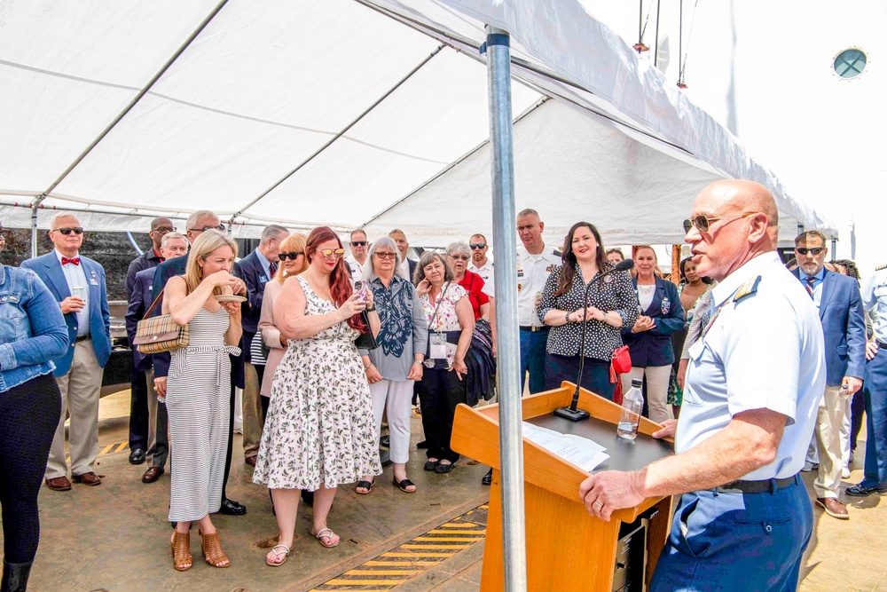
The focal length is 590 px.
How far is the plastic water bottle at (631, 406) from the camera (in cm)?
221.3
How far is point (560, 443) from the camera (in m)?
1.987
